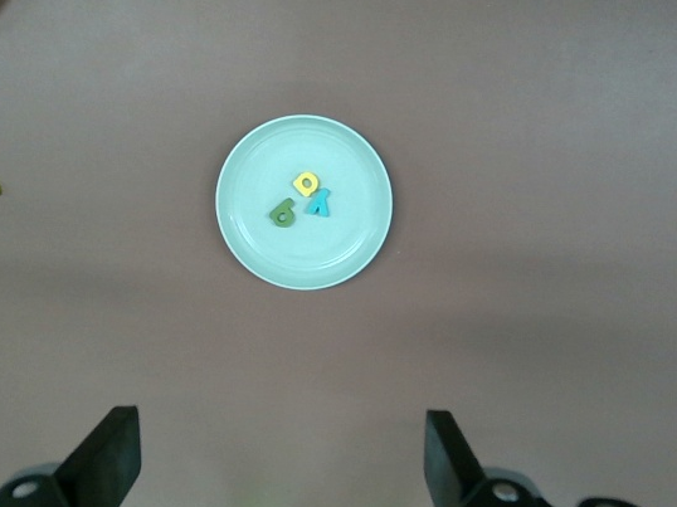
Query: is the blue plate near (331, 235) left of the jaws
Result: no
